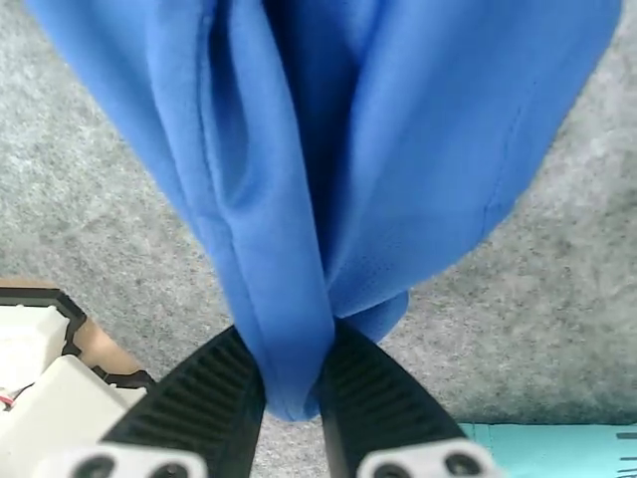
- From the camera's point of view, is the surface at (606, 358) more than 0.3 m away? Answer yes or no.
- no
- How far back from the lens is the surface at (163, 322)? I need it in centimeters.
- approx. 19.3 cm
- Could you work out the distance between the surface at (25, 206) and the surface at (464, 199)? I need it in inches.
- approx. 6.4 in
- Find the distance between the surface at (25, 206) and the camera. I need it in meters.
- approx. 0.173 m
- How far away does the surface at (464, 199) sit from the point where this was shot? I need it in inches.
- approx. 5.1 in
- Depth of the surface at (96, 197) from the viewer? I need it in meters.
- approx. 0.167 m
